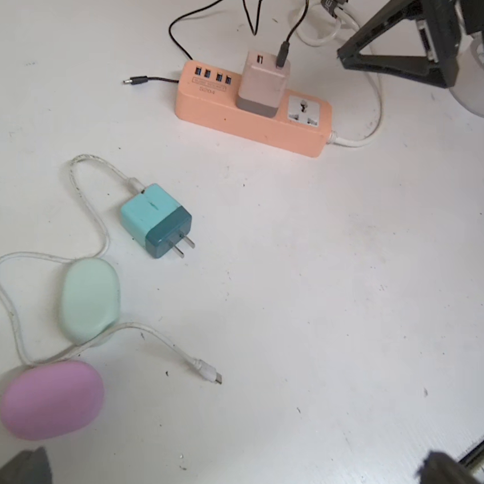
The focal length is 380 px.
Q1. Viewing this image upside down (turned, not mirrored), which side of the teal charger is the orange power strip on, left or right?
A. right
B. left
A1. B. left

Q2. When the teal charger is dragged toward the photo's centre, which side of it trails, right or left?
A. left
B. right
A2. A. left

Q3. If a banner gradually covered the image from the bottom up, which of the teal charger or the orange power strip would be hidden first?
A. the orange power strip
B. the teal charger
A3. B. the teal charger

